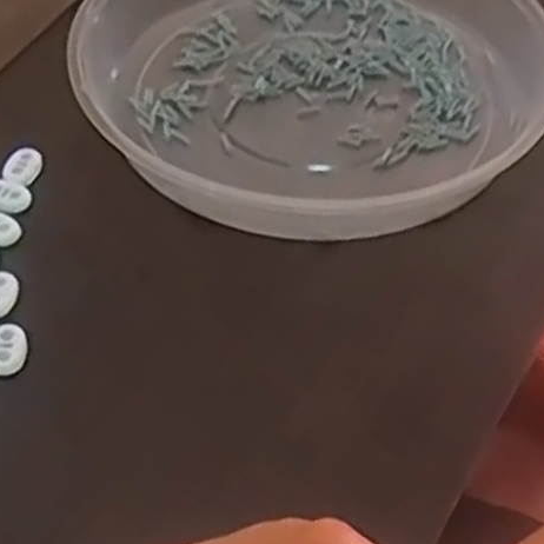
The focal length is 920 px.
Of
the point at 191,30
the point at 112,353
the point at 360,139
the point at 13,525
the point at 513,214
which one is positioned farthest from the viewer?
the point at 191,30

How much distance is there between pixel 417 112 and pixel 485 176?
0.08 meters

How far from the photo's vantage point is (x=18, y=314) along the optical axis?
38.5 cm

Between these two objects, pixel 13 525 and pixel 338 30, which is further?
pixel 338 30

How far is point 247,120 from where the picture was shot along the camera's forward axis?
0.47 metres

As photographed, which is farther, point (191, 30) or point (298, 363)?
point (191, 30)

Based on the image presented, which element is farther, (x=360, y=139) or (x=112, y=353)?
(x=360, y=139)

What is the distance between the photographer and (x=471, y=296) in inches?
15.89

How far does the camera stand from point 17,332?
14.75 inches

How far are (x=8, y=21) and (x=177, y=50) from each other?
100mm

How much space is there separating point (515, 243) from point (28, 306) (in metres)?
0.21

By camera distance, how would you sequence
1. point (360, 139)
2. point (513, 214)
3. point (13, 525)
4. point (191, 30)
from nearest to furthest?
point (13, 525)
point (513, 214)
point (360, 139)
point (191, 30)

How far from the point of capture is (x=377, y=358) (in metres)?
0.39

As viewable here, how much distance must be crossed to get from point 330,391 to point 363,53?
8.34 inches

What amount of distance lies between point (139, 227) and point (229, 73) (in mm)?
121

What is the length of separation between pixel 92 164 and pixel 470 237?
0.597 feet

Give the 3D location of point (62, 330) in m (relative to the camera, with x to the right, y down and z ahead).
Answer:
(-0.086, 0.024, 0.380)

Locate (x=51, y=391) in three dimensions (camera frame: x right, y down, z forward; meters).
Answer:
(-0.087, 0.047, 0.364)

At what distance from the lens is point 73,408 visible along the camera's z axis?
359 millimetres

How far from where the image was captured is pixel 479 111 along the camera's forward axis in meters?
0.47

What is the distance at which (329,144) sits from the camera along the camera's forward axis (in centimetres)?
45.9

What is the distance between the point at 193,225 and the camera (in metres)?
0.42

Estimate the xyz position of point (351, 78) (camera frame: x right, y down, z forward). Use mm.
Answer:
(42, -103, 490)
